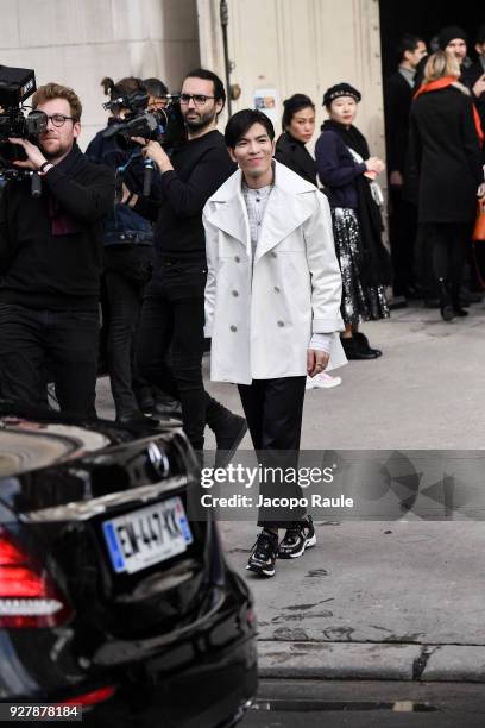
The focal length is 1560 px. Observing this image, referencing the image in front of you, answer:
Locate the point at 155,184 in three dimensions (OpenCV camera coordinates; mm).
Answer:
(-453, -928, 8117)

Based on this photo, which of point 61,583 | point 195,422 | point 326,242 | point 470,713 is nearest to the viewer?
point 61,583

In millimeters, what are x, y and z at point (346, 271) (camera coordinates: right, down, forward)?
(740, -655, 11133)

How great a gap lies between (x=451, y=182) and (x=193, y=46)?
7.65 feet

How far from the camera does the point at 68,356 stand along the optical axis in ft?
21.6

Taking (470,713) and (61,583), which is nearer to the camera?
(61,583)

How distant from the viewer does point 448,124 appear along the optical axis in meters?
12.5

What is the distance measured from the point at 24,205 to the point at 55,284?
362 mm

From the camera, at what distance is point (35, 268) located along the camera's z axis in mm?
6566

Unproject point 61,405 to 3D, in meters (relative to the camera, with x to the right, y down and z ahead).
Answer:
(-0.77, 0.17, 6.67)

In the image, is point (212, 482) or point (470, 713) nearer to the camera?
point (470, 713)

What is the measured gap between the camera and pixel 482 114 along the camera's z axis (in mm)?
13492

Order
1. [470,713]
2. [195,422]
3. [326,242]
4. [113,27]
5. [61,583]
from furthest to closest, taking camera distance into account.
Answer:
[113,27] > [195,422] > [326,242] > [470,713] > [61,583]

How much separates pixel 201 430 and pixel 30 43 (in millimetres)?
4895

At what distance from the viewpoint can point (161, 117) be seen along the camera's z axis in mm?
7770

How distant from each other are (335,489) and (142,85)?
3094 millimetres

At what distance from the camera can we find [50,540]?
357cm

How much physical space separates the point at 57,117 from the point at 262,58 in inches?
229

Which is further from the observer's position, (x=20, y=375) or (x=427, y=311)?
(x=427, y=311)

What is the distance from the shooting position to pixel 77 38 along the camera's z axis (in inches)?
462

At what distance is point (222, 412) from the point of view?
8.28 m

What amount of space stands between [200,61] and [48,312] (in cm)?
580

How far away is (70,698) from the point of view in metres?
3.51
